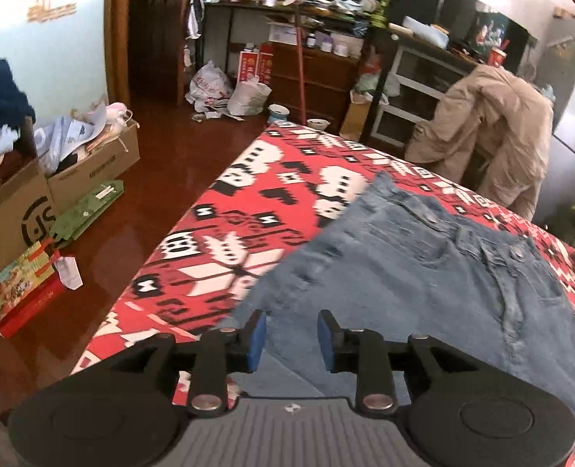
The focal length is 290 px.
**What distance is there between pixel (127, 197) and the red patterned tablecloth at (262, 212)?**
Looks like 957 mm.

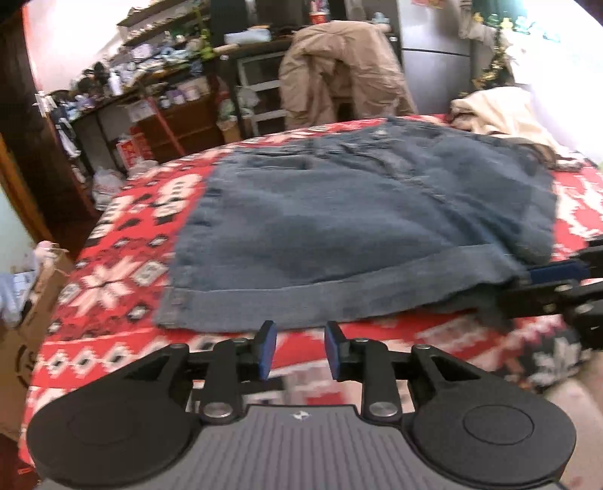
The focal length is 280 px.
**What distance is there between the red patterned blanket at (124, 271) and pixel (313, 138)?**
Looks like 322 mm.

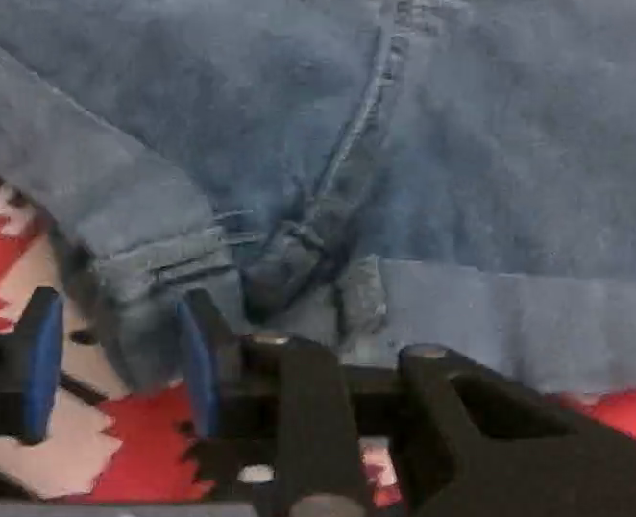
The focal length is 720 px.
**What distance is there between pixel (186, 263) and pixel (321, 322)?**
Looks like 38 mm.

